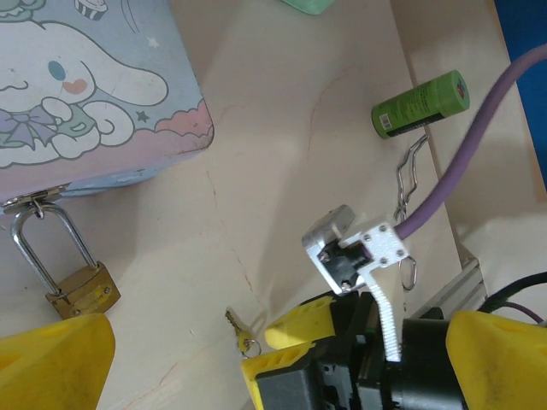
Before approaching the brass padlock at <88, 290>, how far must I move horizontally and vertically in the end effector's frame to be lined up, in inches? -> It's 4.0 inches to the left and 1.9 inches down in the gripper's frame.
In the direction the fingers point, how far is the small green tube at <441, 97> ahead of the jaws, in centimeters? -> 33.4 centimeters in the pointing direction.
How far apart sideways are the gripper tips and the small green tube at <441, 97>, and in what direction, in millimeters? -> My estimate is 188 millimeters to the right.
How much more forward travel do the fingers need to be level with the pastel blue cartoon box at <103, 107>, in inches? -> 3.2 inches along the approach axis.
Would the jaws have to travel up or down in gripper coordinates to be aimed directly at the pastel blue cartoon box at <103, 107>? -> Move up.
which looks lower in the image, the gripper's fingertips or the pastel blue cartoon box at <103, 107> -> In the image, the gripper's fingertips appear lower than the pastel blue cartoon box at <103, 107>.
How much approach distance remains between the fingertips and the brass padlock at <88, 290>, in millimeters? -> Estimated 68 millimeters.
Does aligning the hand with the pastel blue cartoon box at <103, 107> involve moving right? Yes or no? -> No
